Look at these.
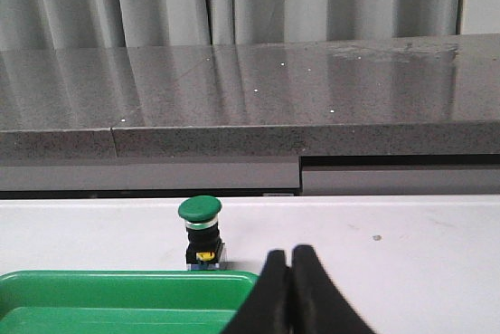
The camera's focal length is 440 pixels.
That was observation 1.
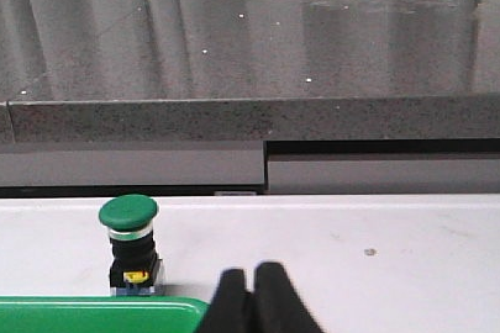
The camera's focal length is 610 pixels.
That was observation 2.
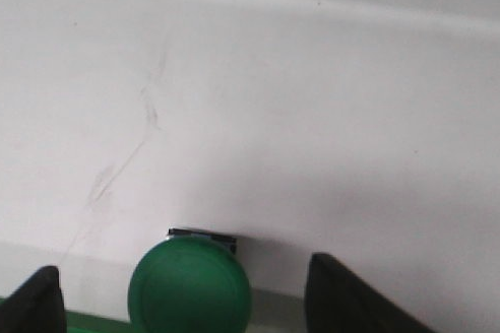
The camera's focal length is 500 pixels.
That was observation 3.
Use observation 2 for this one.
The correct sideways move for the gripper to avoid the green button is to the right.
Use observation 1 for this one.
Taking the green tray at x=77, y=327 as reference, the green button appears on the right side in the photo.
